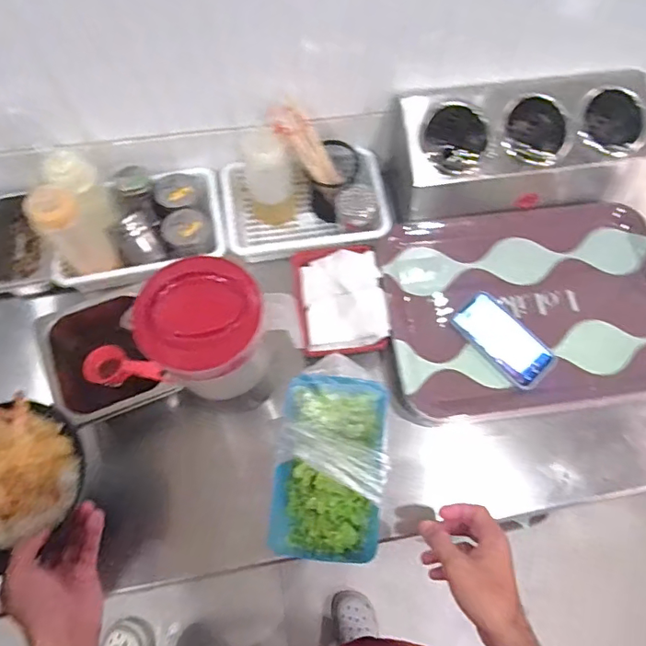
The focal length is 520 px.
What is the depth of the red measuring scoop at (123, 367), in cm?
74.5
